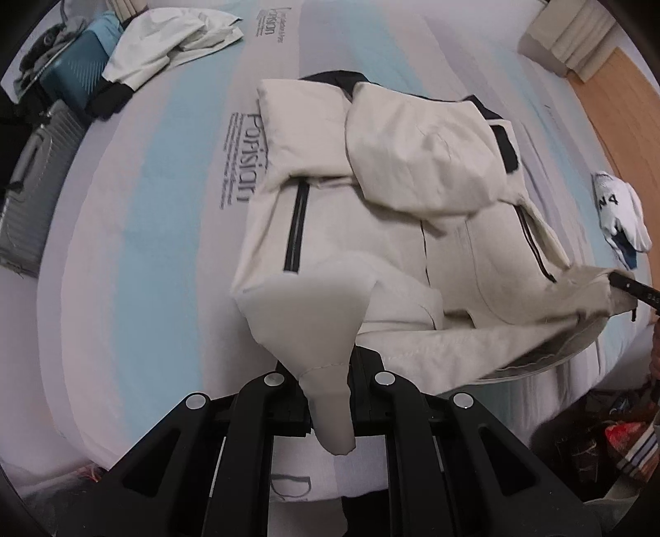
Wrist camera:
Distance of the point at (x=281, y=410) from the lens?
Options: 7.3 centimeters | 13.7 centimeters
7.3 centimeters
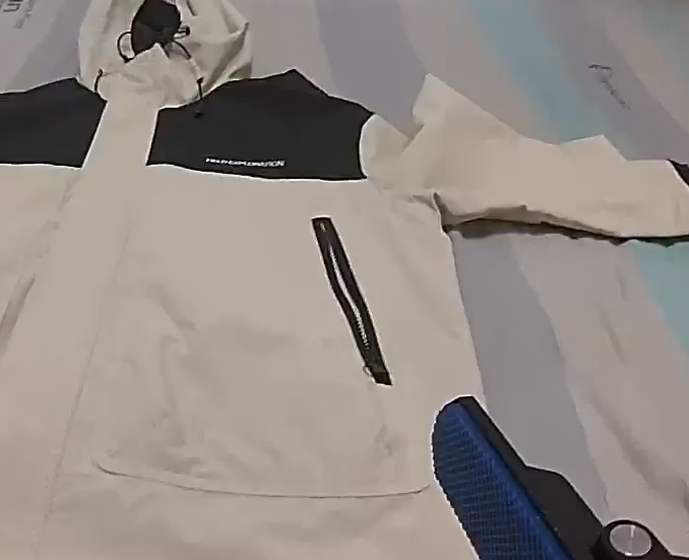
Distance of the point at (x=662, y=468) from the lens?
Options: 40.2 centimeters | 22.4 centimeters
40.2 centimeters
